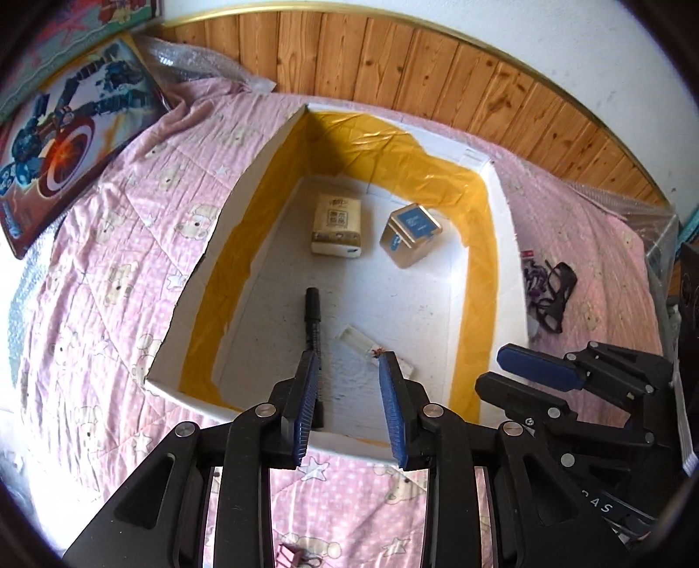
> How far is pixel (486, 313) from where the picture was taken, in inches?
8.7 in.
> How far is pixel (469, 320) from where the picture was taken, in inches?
9.8 in.
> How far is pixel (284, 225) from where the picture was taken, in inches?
12.3 in.
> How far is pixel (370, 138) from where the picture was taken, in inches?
11.0 in.
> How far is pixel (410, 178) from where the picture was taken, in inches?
12.6 in.
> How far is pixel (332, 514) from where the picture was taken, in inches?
7.2 in.
